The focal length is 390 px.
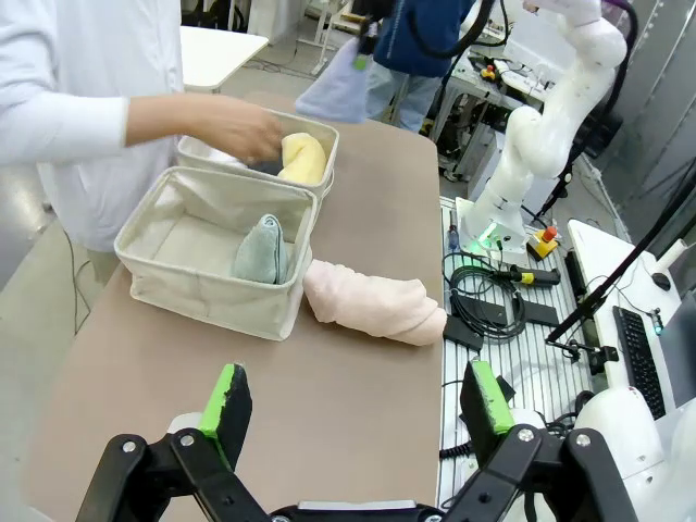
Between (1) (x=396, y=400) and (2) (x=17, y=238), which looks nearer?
(1) (x=396, y=400)

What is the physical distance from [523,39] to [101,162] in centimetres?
254.6

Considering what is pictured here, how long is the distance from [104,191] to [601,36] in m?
1.016

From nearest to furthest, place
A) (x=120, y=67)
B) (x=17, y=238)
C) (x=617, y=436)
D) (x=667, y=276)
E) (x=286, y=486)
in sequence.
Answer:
1. (x=617, y=436)
2. (x=286, y=486)
3. (x=120, y=67)
4. (x=667, y=276)
5. (x=17, y=238)

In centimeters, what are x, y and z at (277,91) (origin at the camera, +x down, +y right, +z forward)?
(-144.4, -56.7, 304.5)

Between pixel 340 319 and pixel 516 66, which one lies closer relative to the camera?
pixel 340 319

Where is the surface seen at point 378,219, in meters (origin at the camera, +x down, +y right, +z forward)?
(-0.100, 0.073, 0.858)

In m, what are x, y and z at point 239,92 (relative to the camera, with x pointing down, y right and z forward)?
(-1.392, -0.859, 2.910)

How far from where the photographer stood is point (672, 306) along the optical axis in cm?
106.8

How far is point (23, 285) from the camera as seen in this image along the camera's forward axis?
4.621 ft

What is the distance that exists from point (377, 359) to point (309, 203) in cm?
28.3

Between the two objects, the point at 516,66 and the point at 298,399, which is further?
the point at 516,66

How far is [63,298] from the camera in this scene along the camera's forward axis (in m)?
1.447

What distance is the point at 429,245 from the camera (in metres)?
0.841

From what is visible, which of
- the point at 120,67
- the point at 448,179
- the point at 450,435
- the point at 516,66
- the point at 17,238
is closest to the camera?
the point at 120,67

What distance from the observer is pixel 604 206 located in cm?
319.2

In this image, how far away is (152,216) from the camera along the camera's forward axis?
2.102 feet

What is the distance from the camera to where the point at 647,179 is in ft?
9.006

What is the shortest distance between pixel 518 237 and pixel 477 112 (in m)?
1.790

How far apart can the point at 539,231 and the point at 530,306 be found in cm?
31.2

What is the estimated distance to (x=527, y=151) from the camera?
2.842ft

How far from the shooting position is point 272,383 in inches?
22.26

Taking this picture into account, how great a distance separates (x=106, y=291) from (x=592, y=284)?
124.2 centimetres
